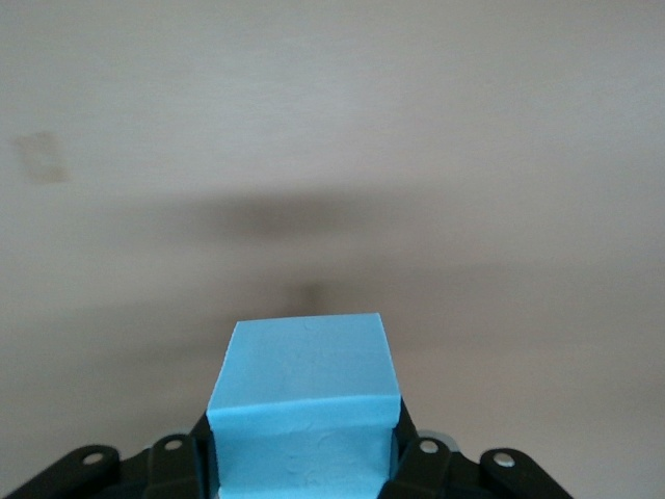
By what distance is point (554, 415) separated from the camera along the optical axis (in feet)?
1.063

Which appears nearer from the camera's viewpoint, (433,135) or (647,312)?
(433,135)

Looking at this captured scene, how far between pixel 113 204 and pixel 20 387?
0.138 metres

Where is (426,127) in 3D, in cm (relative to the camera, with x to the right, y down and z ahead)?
(5.8, -8.0, 25.5)

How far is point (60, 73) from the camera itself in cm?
22.0

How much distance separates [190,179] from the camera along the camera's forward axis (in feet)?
0.796

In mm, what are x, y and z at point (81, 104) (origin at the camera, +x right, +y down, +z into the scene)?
(-143, -84, 225)

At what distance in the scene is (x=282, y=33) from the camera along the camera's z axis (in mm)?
230

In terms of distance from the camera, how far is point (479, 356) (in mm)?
301

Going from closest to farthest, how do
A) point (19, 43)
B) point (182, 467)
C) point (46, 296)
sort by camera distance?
point (182, 467) → point (19, 43) → point (46, 296)

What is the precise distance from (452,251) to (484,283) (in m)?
0.036

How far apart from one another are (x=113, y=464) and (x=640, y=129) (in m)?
0.347

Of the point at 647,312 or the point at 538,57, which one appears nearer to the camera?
the point at 538,57

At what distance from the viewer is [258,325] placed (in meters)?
0.172

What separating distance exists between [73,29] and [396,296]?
9.70 inches

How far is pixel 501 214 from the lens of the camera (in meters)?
0.276

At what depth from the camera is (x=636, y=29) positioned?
0.257m
